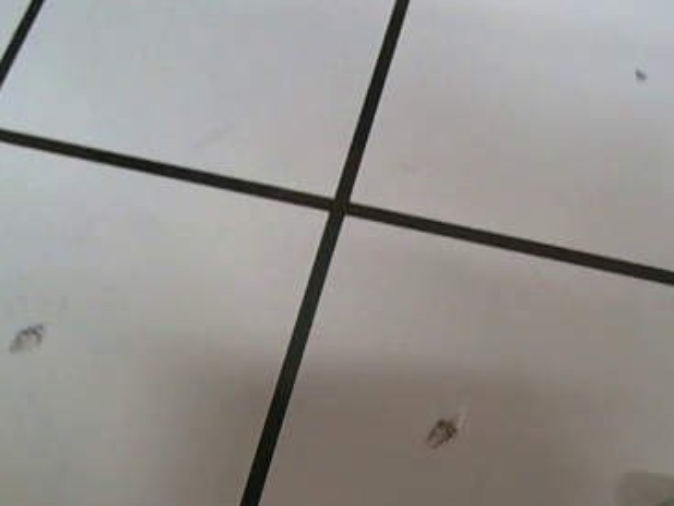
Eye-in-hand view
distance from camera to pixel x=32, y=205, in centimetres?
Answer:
About 19.3 centimetres.
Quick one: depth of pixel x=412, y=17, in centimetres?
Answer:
About 20.7 centimetres.
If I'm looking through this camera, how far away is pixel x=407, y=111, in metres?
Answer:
About 0.194 metres.
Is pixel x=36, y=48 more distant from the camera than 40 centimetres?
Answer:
No.
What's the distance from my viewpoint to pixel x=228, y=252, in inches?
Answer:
About 7.2 inches.
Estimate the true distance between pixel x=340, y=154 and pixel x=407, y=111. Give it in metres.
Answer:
About 0.021 metres.
